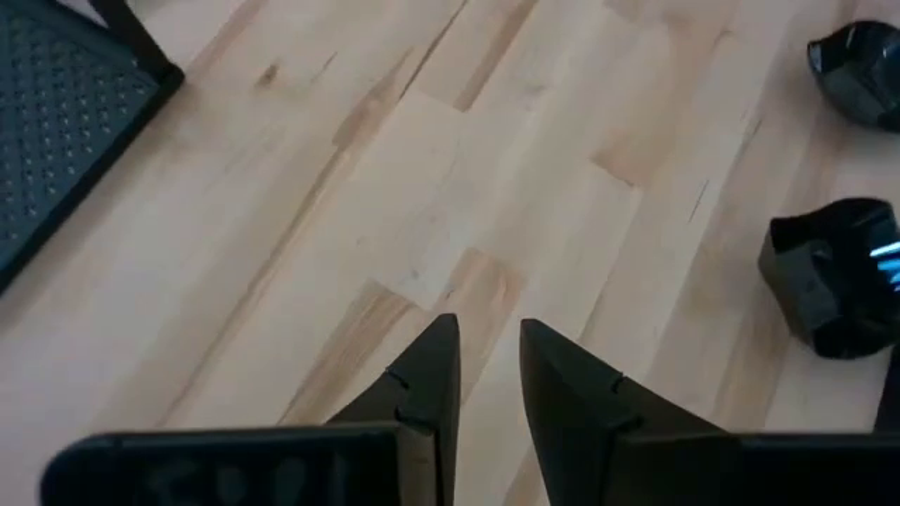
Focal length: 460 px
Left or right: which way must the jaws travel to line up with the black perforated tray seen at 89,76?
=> Left
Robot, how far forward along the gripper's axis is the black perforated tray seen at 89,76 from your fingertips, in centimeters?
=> 21.0 centimeters
